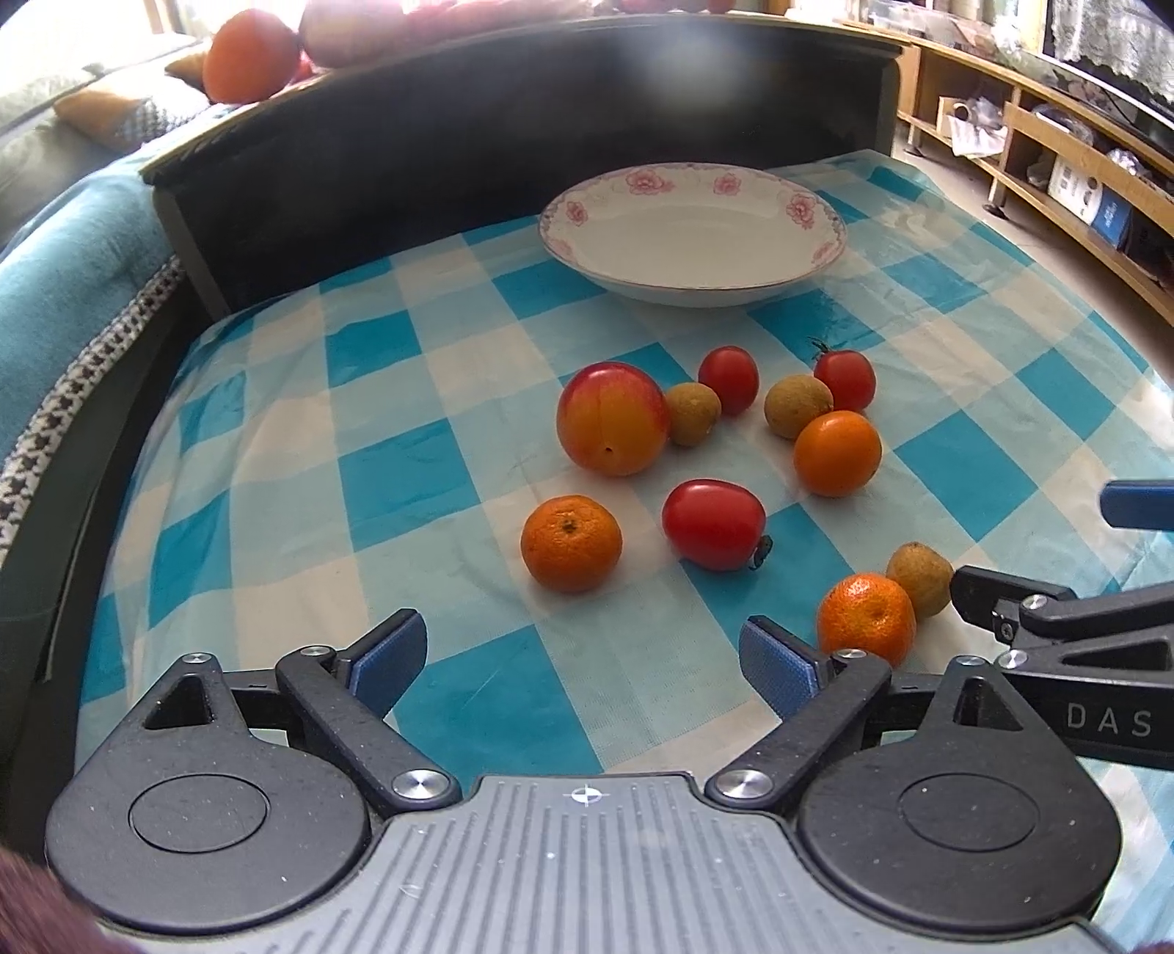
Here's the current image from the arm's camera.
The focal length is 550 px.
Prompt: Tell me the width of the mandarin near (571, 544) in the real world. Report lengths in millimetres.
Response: Just about 34 mm.

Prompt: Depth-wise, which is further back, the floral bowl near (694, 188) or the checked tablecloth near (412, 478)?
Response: the floral bowl

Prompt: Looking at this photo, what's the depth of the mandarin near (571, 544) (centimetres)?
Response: Roughly 17.7 cm.

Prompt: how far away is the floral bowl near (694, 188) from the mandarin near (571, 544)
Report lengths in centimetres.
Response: approx 30.2 cm

